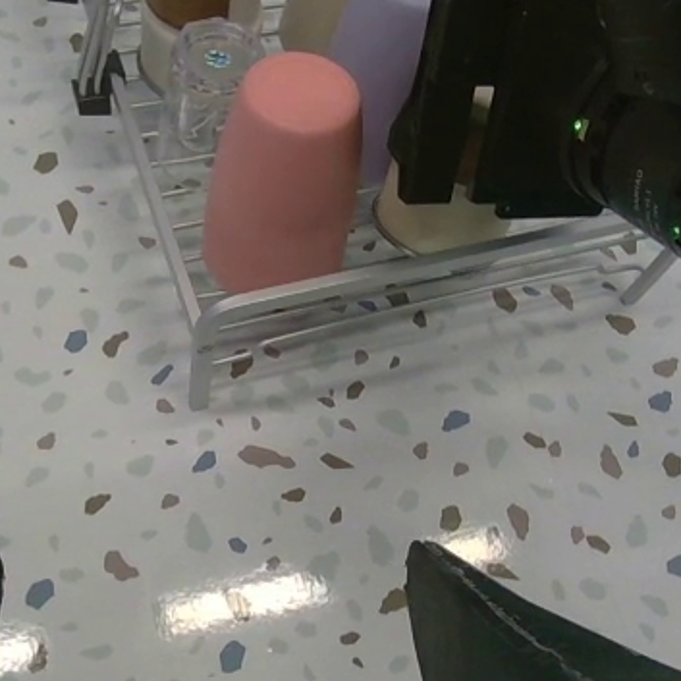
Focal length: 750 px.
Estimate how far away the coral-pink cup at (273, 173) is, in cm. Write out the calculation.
Real span: about 6.5 cm
Opposite edges: (216, 163), (355, 188)
Span in the image = sqrt((355 - 216)^2 + (188 - 163)^2) = 141 px
Distance from the camera = focal length * real span / span in the image = 750 * 6.5 / 141 = 34.6 cm
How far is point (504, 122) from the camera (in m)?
0.284
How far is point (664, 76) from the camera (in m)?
0.188
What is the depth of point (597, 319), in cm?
47.9
